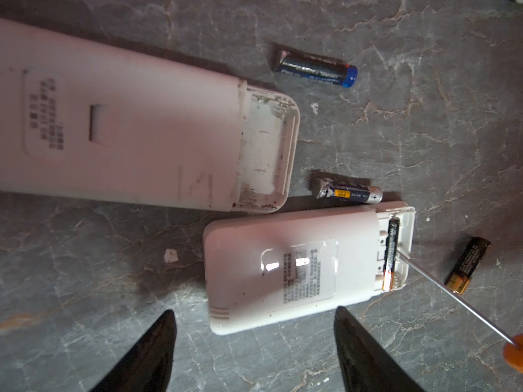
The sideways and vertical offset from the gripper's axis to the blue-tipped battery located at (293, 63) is 0.019 m to the right and 0.093 m up.
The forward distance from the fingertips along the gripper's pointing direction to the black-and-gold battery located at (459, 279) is 0.057 m.
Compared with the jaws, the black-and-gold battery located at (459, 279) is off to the right.
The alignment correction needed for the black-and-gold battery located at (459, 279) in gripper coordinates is 0.153 m to the right and 0.039 m down.
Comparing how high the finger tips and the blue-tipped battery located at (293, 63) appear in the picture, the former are lower.
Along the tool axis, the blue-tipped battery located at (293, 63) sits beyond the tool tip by 0.055 m.
